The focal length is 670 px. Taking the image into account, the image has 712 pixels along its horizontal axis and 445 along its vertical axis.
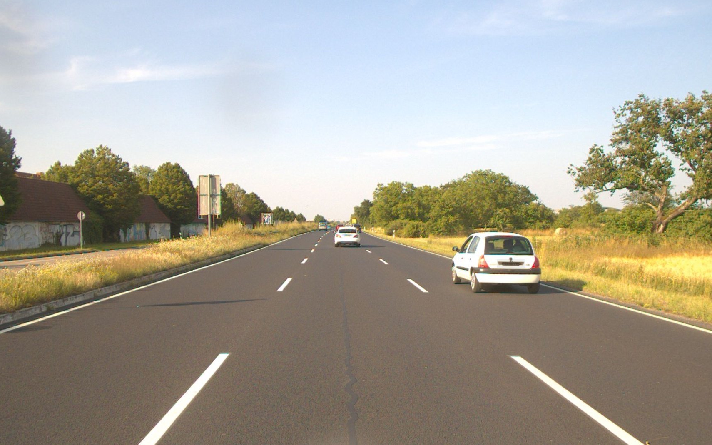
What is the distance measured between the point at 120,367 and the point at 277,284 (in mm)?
10472

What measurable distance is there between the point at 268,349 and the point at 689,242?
3042cm

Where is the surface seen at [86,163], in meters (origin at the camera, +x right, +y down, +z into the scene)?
(-30.82, -6.40, 77.06)

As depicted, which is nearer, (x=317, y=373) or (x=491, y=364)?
(x=317, y=373)

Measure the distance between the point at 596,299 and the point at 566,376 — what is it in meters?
8.27

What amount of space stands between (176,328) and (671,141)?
113 ft

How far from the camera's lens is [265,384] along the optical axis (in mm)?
6671

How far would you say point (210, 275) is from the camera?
20733 mm

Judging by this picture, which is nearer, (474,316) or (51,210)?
(474,316)

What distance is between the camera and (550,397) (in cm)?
618

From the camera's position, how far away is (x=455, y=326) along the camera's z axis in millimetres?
10542

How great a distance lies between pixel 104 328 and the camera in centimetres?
1018

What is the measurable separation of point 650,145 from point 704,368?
34989 mm

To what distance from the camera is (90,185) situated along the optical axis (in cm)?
7588

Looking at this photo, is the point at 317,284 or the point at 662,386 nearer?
the point at 662,386

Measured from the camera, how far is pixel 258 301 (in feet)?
45.5

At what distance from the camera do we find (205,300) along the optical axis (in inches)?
553

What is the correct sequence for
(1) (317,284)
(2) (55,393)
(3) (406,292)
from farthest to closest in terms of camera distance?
(1) (317,284), (3) (406,292), (2) (55,393)

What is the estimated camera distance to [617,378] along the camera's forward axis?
6.98m

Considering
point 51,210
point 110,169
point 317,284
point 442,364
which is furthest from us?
point 110,169

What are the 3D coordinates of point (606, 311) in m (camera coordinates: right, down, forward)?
(4.67, 1.59, 12.52)

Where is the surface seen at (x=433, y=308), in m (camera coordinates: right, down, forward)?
(1.50, 1.58, 12.92)

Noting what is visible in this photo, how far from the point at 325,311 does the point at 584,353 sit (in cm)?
516
